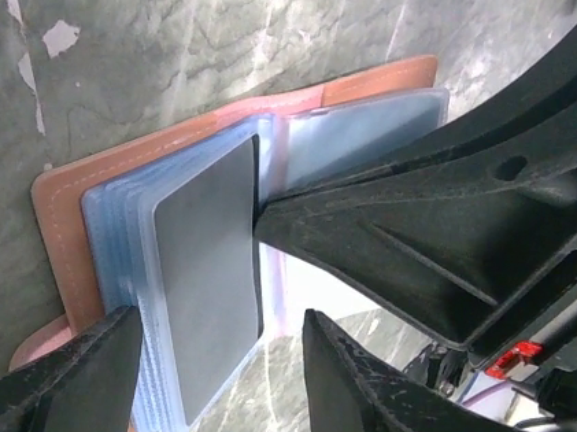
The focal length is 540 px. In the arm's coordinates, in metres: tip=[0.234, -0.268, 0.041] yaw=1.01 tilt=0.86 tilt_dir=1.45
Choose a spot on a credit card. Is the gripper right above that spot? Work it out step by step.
Credit card: pixel (206, 273)
Going straight down, the gripper lands at: (196, 293)
Offset right in the image ~ 0.006 m
Offset up in the image ~ 0.004 m
Image right, in the arm's axes = (cos(yaw), sin(yaw)) = (cos(1.01), sin(1.01)) = (0.532, 0.847)
Image up, in the arm's axes = (-sin(yaw), cos(yaw)) = (-0.847, 0.532)
Move = offset right * image right + offset up * image up = 0.006 * (0.532, 0.847) + 0.004 * (-0.847, 0.532) = (0.000, 0.007) m
Goal = tip + move = (0.234, -0.268) + (0.000, 0.007) = (0.234, -0.261) m
Length of the move = sqrt(0.000**2 + 0.007**2) = 0.007 m
Lined up (within 0.02 m)? 0.007 < 0.02, so yes
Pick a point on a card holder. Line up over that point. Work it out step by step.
Card holder: pixel (60, 236)
Going straight down, the gripper lands at: (196, 293)
Offset right in the image ~ -0.033 m
Offset up in the image ~ 0.029 m
Image right, in the arm's axes = (cos(yaw), sin(yaw)) = (cos(1.01), sin(1.01)) = (0.532, 0.847)
Image up, in the arm's axes = (-sin(yaw), cos(yaw)) = (-0.847, 0.532)
Move = offset right * image right + offset up * image up = -0.033 * (0.532, 0.847) + 0.029 * (-0.847, 0.532) = (-0.042, -0.013) m
Goal = tip + move = (0.234, -0.268) + (-0.042, -0.013) = (0.192, -0.281) m
Length of the move = sqrt((-0.042)**2 + (-0.013)**2) = 0.044 m
Lined up before moving (within 0.02 m)? 0.044 >= 0.02, so no
